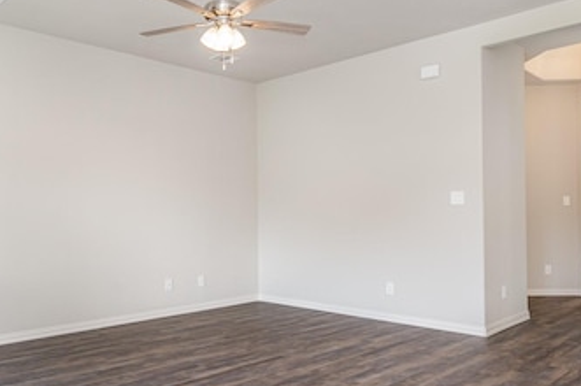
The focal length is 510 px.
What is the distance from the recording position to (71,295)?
15.8 ft

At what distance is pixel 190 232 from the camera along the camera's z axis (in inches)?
238

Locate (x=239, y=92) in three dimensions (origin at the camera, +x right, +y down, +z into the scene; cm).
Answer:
(-70, -130, 674)

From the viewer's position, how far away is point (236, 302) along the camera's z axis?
648 centimetres

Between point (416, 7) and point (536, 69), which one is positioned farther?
point (536, 69)

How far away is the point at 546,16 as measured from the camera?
476 centimetres

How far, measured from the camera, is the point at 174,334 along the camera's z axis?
481 cm

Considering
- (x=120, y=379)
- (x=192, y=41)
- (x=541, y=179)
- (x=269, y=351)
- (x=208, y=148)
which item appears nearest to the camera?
(x=120, y=379)

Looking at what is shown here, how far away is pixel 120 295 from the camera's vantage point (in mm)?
5232

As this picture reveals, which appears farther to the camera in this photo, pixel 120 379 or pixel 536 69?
pixel 536 69

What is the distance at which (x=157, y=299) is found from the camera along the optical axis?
5.59 m

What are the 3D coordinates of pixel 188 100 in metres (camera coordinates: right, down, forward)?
(-1.24, -1.09, 6.08)

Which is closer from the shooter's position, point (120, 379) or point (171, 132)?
point (120, 379)

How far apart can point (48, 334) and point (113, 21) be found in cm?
298

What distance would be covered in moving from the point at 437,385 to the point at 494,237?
7.07 ft

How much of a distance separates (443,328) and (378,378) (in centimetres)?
179

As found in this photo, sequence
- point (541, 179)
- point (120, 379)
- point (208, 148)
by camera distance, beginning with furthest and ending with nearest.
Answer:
point (541, 179) → point (208, 148) → point (120, 379)

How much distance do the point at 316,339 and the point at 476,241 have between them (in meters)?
1.78

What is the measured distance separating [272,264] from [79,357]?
3173 mm

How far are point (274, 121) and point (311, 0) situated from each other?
8.40 feet

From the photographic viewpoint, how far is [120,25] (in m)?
4.61

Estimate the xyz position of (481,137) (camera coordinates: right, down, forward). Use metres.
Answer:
(1.74, -0.50, 5.11)

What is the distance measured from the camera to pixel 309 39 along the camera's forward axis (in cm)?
526
